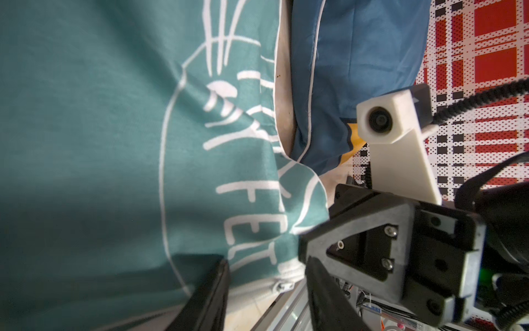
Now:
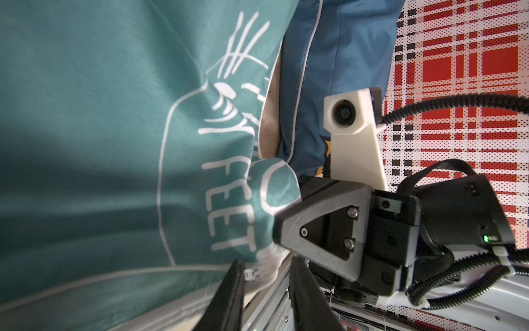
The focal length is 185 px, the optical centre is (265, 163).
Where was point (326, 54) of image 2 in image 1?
[341, 21]
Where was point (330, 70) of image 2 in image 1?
[347, 39]
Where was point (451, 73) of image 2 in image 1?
[516, 17]
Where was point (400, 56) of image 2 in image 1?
[442, 10]
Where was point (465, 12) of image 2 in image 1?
out of view
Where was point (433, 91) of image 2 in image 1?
[490, 45]
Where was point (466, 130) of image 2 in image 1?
out of view
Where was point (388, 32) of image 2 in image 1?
out of view
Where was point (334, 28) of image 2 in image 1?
out of view
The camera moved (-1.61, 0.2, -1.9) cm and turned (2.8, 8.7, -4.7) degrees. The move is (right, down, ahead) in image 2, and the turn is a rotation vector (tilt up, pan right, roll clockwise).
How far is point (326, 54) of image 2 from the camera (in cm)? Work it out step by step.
In image 1: (341, 21)
Lens distortion: small, but non-square pixels can throw off triangulation
Depth ≈ 24.1 cm
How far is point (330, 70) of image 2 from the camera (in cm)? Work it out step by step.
In image 1: (347, 39)
Lens distortion: small, but non-square pixels can throw off triangulation
Depth ≈ 24.3 cm
